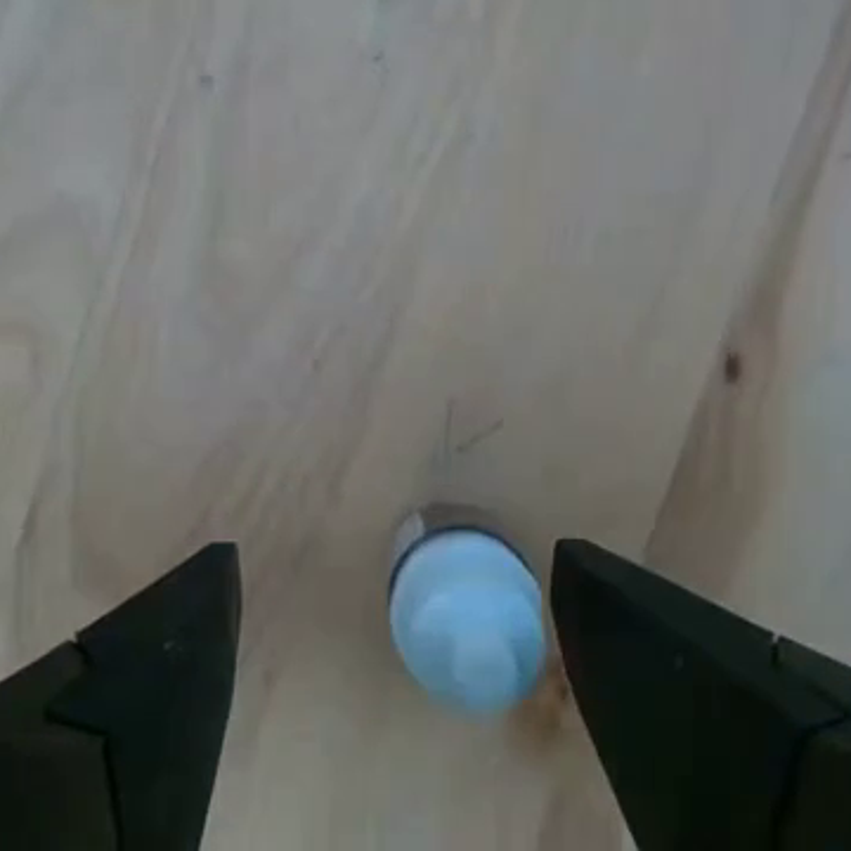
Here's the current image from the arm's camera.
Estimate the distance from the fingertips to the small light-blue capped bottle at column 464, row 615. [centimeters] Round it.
3

